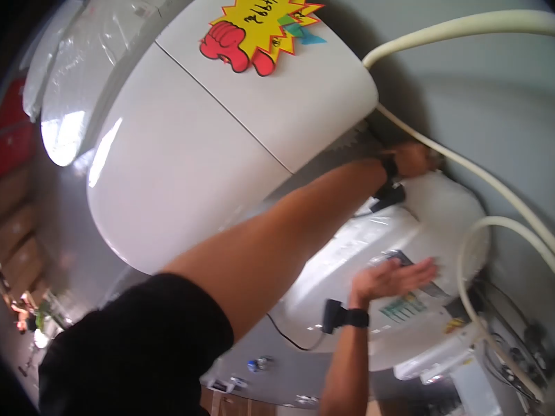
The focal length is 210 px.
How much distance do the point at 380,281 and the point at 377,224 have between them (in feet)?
0.369

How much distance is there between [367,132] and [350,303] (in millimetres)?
606

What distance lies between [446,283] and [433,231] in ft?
0.583

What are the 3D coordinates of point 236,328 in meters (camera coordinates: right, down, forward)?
(-0.034, 0.092, 0.145)

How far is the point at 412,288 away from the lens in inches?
14.39

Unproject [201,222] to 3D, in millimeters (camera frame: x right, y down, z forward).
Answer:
(-142, 25, 380)

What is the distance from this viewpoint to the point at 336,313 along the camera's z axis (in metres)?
0.371

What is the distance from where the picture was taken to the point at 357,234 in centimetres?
39.2

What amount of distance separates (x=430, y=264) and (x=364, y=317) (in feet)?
0.567

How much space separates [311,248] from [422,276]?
0.293 m

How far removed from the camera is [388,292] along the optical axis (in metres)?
0.375

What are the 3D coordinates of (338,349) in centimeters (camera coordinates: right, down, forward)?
(10.6, 26.1, 31.9)

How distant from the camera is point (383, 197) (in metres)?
0.326

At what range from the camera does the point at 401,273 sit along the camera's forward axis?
0.348 metres

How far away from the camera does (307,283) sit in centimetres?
45.8

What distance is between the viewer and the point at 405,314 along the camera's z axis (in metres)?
0.465

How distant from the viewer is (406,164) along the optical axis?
351 millimetres
